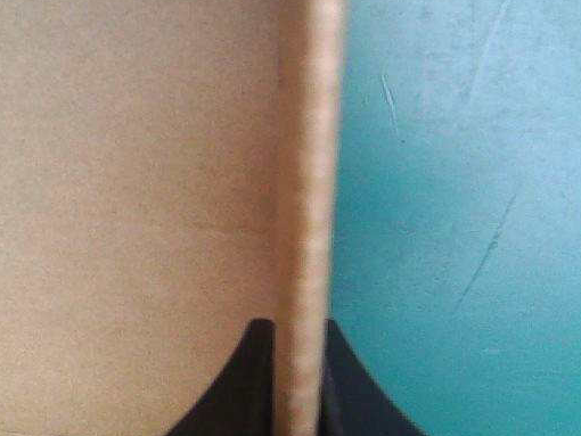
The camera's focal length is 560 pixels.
the spot at [23, 322] distance from lens	17.9 cm.
the spot at [142, 200] camera range	16.4 cm.
estimated depth of the spot at [337, 282]	17.3 cm.
